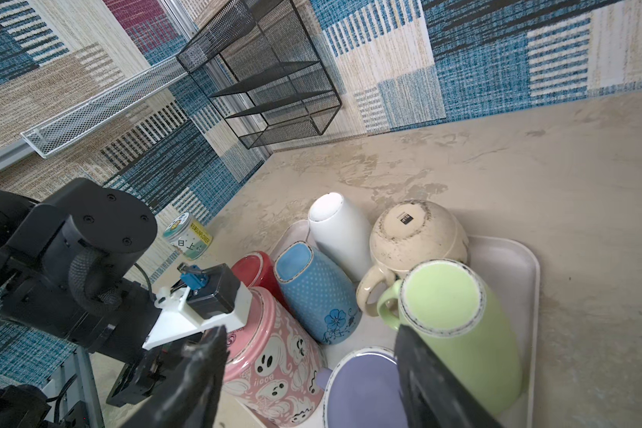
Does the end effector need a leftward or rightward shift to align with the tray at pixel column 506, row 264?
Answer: Right
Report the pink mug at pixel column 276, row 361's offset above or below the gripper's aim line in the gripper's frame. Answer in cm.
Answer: 14.5 cm down
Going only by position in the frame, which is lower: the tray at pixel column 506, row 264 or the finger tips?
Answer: The finger tips
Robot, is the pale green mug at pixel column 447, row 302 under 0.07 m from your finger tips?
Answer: No
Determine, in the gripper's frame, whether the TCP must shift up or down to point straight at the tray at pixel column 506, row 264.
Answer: Down
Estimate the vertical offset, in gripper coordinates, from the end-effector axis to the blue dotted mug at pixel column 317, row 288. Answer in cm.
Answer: 12.1 cm down
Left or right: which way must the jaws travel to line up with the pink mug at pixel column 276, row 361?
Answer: Left
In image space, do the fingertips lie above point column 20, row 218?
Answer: No
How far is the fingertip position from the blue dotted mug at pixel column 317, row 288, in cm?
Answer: 19.0 cm
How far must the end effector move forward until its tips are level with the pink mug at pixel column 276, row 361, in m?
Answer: 0.086 m
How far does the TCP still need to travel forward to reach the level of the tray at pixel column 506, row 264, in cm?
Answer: 15.9 cm
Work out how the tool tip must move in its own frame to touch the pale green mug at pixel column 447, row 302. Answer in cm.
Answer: 9.5 cm right; 5.6 cm down; 7.0 cm forward
